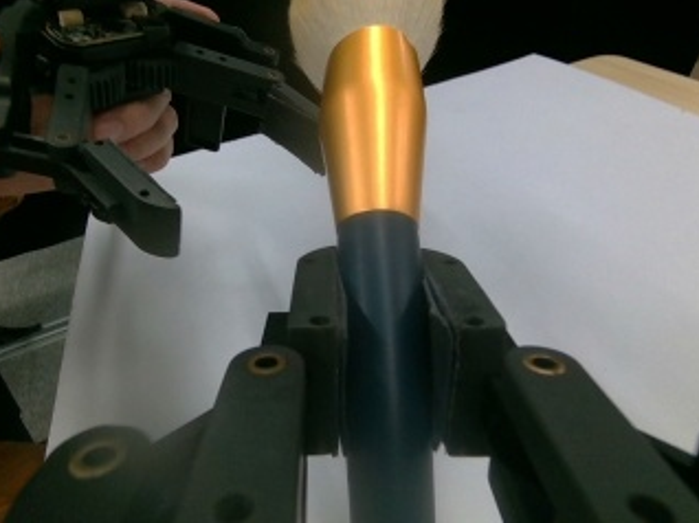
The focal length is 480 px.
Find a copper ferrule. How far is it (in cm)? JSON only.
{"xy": [370, 128], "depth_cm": 8.4}
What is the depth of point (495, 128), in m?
0.421
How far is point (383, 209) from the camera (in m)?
0.081
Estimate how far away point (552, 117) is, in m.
0.420
